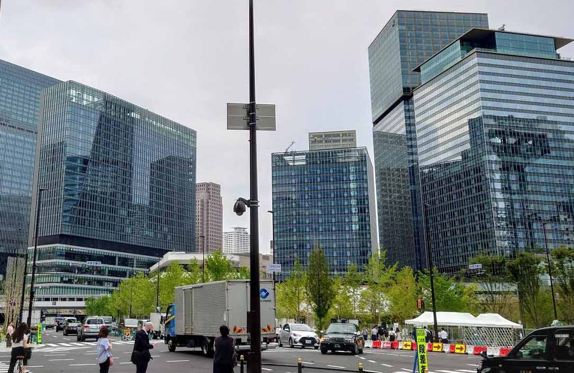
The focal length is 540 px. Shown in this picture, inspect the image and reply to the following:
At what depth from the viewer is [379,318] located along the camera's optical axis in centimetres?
6548

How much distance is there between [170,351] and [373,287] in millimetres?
36390

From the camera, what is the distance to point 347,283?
67.3 m

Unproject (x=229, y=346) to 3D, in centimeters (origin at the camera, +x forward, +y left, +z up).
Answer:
(1315, 141, -386)

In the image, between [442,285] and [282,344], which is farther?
[442,285]

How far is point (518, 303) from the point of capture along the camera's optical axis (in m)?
61.3

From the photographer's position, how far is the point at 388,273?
7007 centimetres

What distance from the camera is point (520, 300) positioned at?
5540cm

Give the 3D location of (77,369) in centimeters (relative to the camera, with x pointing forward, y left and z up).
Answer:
(2243, 889, -772)

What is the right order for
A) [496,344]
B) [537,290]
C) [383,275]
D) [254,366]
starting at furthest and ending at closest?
[383,275] > [537,290] > [496,344] > [254,366]

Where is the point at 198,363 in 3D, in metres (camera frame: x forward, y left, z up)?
(25.60, 4.22, -8.34)

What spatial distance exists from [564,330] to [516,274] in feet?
193

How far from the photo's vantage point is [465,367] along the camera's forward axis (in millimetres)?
26003

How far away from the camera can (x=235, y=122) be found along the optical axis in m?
14.6

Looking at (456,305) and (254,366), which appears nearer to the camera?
(254,366)

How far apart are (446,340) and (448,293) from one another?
17244 mm

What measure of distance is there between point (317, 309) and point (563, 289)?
2247 centimetres

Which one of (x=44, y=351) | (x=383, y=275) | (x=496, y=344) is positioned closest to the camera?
(x=44, y=351)

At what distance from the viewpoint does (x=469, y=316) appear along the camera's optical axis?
4425cm

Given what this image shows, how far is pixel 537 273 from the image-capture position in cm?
6324

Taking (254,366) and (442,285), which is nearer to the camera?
(254,366)

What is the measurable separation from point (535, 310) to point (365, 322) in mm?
20384

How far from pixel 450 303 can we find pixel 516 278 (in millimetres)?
10485
